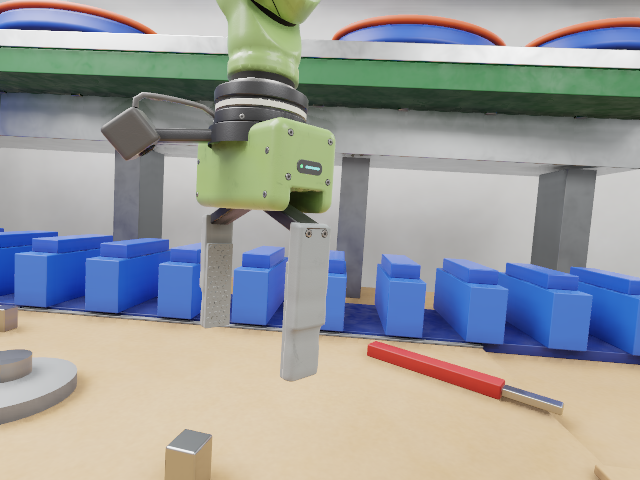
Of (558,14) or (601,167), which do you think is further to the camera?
(558,14)

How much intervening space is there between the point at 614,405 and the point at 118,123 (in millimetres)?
595

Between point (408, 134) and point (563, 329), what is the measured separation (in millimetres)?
514

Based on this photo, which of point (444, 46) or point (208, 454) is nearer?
point (208, 454)

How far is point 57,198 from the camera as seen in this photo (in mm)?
1502

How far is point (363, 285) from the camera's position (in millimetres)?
1442

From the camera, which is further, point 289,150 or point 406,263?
point 406,263

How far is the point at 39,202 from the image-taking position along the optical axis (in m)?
1.508

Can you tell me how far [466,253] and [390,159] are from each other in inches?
26.66

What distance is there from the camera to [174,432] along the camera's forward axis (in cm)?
32.5

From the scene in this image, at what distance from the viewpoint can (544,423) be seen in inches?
14.91

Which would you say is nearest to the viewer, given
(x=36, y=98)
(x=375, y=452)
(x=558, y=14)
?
(x=375, y=452)

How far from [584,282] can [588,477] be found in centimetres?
52.0

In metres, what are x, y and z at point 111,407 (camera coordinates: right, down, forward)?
(-0.205, 0.165, 0.358)

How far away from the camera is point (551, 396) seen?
458mm

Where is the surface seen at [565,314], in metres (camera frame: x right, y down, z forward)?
(0.391, 0.119, 0.580)

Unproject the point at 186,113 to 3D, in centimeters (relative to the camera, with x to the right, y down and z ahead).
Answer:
(-32.7, -31.0, 89.1)

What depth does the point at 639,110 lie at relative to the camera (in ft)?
2.507

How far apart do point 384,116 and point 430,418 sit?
68.1cm

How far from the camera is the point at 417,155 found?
862 mm

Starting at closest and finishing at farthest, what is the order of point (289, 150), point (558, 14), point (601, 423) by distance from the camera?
1. point (289, 150)
2. point (601, 423)
3. point (558, 14)

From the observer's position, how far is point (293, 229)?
20.5 cm

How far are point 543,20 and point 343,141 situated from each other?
1.062m
